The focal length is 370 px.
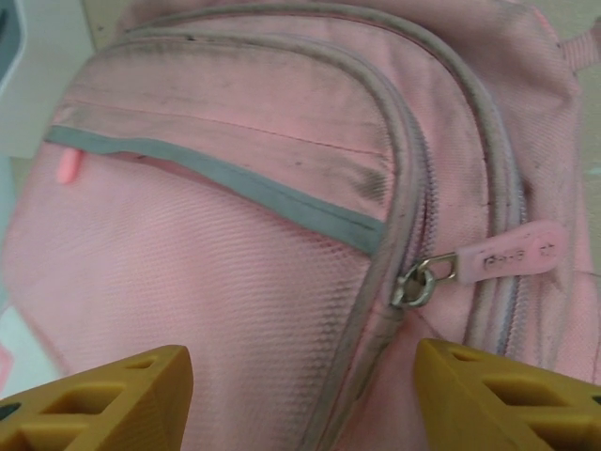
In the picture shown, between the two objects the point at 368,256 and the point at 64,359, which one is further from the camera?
the point at 64,359

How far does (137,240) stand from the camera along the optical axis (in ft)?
0.455

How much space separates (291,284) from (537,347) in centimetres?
7.2

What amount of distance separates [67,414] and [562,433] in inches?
3.28

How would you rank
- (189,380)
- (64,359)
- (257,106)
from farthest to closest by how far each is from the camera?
1. (64,359)
2. (257,106)
3. (189,380)

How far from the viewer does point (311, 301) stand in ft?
0.329

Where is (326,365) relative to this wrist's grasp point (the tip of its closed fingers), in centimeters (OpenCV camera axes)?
(0.7, 0.3, 0.2)

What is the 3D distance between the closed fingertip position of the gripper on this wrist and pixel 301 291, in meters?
0.017

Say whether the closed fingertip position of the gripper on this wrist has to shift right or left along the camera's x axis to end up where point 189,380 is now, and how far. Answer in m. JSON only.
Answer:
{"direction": "left", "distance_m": 0.028}

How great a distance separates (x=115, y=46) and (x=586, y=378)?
0.812 feet

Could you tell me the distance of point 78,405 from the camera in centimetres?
7.2

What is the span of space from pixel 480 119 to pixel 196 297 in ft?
0.337

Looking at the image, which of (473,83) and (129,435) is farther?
(473,83)

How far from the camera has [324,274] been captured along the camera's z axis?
0.332 feet

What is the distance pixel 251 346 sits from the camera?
103 mm

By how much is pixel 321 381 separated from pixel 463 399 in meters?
0.039

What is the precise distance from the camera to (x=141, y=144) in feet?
0.479

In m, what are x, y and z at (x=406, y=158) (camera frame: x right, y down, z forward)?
(0.030, -0.018, 0.100)

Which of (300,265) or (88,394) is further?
(300,265)

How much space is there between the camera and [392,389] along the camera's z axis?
100 mm

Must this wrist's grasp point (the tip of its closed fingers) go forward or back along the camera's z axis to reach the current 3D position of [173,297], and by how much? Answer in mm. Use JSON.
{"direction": "forward", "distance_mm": 28}

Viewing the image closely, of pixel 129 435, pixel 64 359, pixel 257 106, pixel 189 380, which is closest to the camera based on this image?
pixel 129 435

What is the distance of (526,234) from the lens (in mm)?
94

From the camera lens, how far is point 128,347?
128 millimetres

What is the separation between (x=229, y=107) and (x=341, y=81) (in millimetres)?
44

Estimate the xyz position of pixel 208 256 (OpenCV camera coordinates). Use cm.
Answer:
(-2.8, 1.1, 11.8)

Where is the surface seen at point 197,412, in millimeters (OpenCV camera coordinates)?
(-29, 55, 106)
